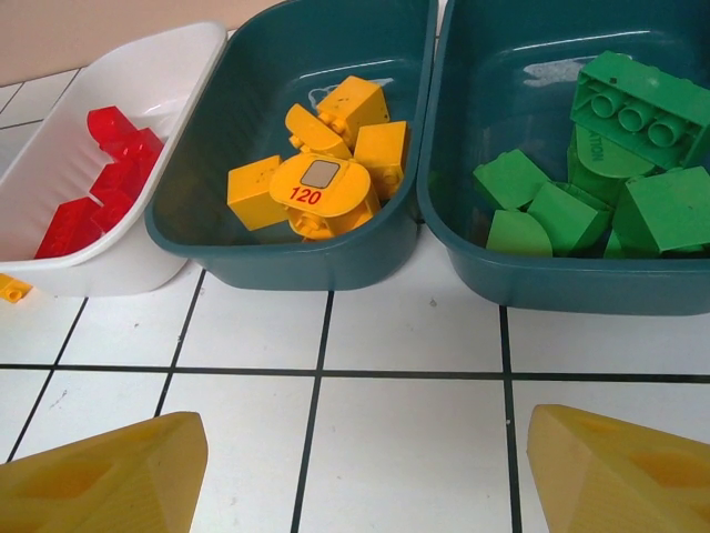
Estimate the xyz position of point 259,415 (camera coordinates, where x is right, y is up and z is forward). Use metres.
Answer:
(-0.053, -0.080, 0.241)

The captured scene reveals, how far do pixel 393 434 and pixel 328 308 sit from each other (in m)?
0.08

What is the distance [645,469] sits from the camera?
69 mm

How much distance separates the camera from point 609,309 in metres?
0.20

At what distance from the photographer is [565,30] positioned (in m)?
0.31

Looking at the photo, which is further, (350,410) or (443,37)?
(443,37)

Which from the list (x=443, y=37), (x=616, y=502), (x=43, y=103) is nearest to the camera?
(x=616, y=502)

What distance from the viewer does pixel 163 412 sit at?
0.26m

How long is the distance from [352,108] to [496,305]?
6.58 inches

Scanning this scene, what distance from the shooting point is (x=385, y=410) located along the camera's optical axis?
0.732 feet

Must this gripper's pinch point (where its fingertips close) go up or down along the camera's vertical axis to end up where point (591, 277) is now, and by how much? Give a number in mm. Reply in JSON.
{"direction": "up", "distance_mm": 32}

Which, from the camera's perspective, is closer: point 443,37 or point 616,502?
point 616,502

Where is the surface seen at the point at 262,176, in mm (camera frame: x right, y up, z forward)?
(-62, 64, 295)

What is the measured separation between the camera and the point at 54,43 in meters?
0.54

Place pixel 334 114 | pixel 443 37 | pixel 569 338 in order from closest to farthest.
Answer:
pixel 569 338, pixel 443 37, pixel 334 114

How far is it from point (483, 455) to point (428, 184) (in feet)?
0.42

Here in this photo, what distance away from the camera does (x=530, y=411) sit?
20.4 cm

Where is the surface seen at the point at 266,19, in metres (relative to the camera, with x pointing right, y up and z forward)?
(-0.071, 0.203, 0.350)

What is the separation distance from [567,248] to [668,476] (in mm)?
161

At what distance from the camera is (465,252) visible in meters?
0.18

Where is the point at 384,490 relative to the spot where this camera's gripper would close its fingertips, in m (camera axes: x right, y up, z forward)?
(0.012, -0.068, 0.111)

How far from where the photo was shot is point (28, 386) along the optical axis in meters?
0.30

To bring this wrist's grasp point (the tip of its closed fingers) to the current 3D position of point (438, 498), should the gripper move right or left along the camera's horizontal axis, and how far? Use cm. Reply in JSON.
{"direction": "right", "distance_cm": 3.6}

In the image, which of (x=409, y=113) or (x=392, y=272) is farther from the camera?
(x=409, y=113)

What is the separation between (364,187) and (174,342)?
0.16 meters

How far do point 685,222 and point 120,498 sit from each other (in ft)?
0.68

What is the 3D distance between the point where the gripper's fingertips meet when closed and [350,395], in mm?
143
